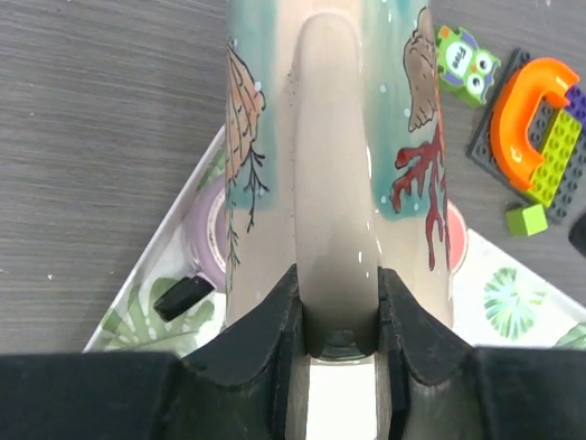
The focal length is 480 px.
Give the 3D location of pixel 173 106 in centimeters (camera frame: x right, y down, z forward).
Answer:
(-8.4, -8.1, 35.9)

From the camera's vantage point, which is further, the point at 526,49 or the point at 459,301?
the point at 526,49

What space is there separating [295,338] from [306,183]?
4.3cm

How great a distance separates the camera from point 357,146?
12.6cm

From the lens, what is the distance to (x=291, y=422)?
0.284ft

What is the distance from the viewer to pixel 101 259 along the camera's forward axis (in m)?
0.341

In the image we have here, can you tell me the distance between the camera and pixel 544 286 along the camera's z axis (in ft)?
1.413

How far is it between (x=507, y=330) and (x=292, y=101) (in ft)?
1.216

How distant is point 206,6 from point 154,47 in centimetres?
5.1

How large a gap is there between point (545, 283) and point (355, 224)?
38.2cm

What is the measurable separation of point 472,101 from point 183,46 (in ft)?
0.825

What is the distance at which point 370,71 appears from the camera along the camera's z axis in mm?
147

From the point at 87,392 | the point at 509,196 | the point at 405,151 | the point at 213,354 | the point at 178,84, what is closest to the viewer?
the point at 87,392

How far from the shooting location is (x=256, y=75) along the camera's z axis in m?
0.156

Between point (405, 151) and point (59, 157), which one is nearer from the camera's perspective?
point (405, 151)

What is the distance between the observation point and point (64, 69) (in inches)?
13.41

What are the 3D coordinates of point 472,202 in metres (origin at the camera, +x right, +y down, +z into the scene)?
(0.166, -0.017, 0.431)

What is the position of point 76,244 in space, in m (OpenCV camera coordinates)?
(-0.142, 0.016, 0.337)

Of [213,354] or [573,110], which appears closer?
[213,354]

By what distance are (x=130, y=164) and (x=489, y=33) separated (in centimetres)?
34.7

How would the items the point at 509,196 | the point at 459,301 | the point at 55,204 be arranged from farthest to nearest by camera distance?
1. the point at 509,196
2. the point at 459,301
3. the point at 55,204

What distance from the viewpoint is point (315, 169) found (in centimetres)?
12.4

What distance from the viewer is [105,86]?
34.7cm
